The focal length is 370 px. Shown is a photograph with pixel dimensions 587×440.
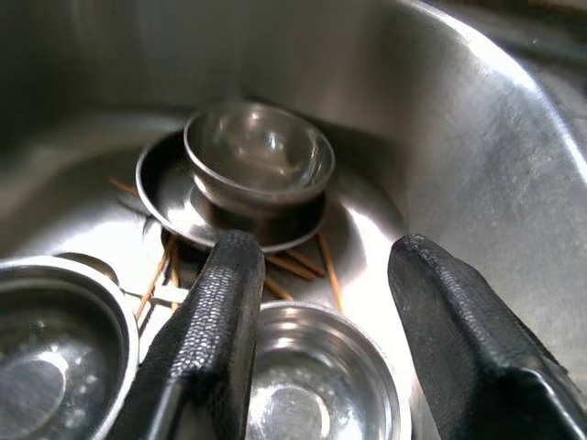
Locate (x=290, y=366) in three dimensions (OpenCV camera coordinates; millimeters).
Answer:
(-1, 106, 261)

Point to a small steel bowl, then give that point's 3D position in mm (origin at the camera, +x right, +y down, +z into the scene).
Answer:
(321, 384), at (20, 114, 253)

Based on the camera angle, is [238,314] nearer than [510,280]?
Yes

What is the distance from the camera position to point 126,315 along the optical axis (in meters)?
0.251

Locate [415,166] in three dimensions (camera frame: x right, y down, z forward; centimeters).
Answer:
(10.6, -4.2, 32.2)

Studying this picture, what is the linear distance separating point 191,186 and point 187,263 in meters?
0.078

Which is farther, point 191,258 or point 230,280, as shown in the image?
point 191,258

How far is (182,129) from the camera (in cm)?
39.4

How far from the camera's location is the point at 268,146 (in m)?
0.396

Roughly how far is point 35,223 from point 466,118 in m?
0.360

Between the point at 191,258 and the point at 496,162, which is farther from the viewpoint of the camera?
the point at 191,258

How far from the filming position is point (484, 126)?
0.810ft

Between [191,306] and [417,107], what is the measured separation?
0.956ft

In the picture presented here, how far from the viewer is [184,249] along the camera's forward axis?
343mm

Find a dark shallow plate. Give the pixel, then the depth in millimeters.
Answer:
[170,197], 350 millimeters

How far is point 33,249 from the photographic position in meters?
0.311

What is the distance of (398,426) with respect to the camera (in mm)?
244

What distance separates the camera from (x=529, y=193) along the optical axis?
198 mm

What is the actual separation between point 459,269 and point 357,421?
0.210m
